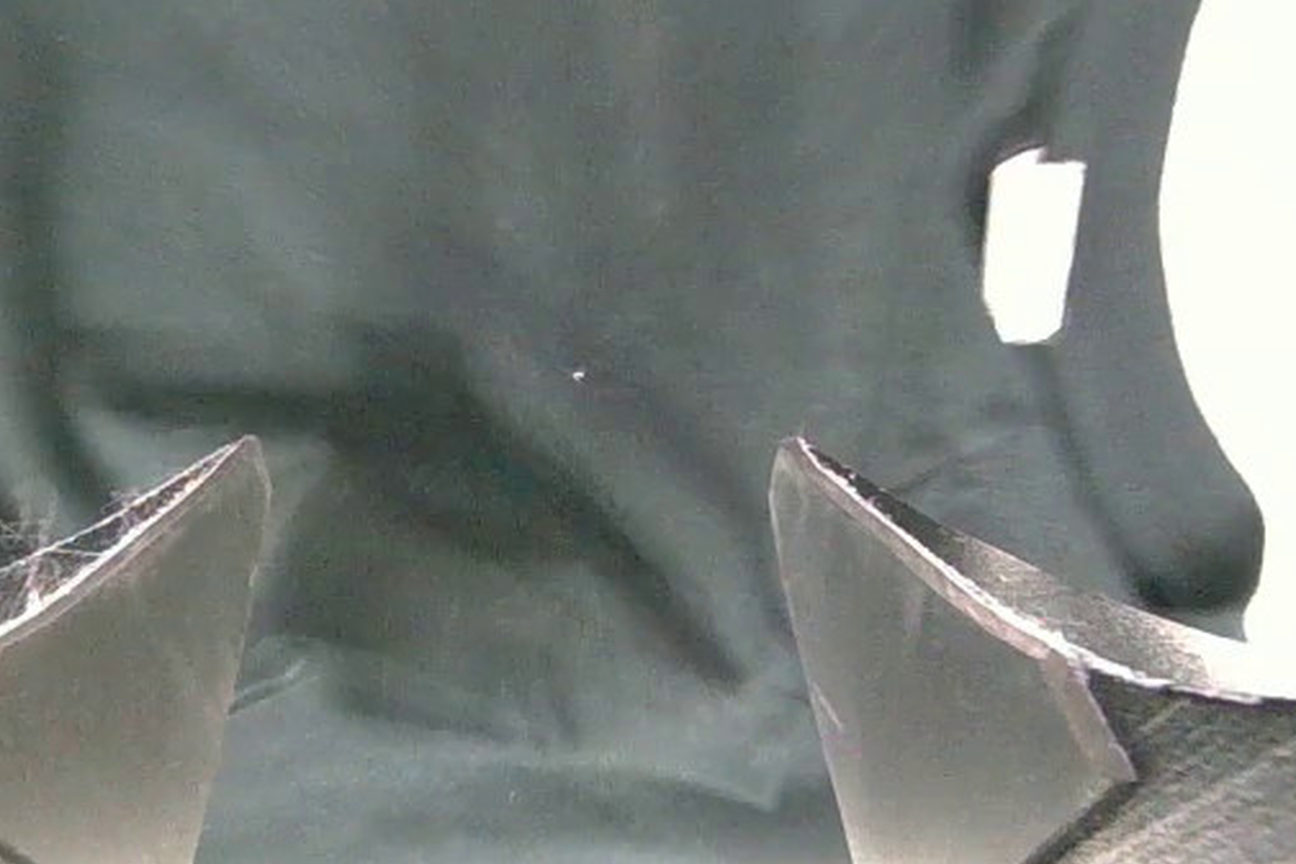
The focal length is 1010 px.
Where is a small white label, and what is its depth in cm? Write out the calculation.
Pixel: (1032, 225)
Edge pixels: (1016, 344), (1040, 150)
Size in pixels = √((1040 - 1016)² + (344 - 150)²) = 195 px
True size ≈ 3.5 cm
Depth = focal length · true size / size in pixels = 1010 · 3.5 / 195 = 18.1 cm
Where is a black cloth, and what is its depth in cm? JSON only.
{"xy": [484, 109], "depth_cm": 17.2}
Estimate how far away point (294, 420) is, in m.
0.192
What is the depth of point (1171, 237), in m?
0.178
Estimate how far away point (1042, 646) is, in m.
0.076
